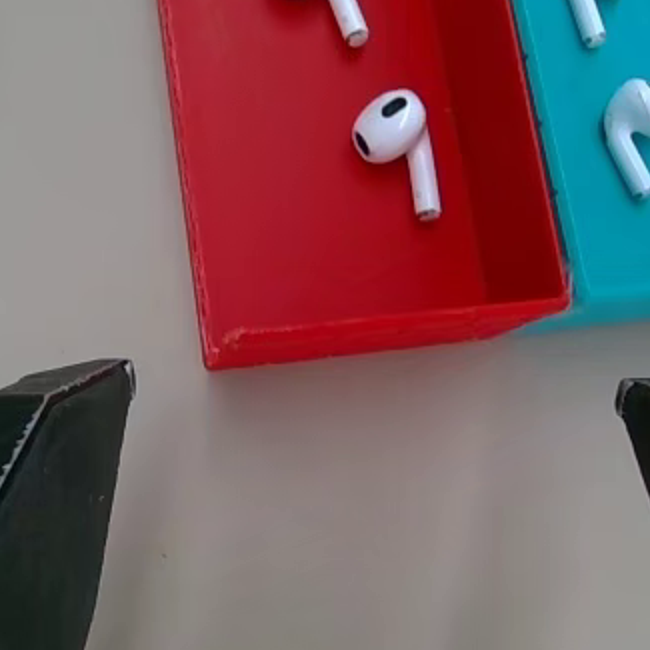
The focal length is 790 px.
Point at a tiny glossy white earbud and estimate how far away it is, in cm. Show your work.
Position in the image: (639, 107)
Edge pixels: (623, 176), (647, 83)
Apparent size = sqrt((647 - 623)^2 + (176 - 83)^2) = 96 px
Real size: about 2.5 cm
Depth = focal length * real size / apparent size = 790 * 2.5 / 96 = 20.6 cm
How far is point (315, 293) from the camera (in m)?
0.181
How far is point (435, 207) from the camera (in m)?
0.190
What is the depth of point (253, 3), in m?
0.193
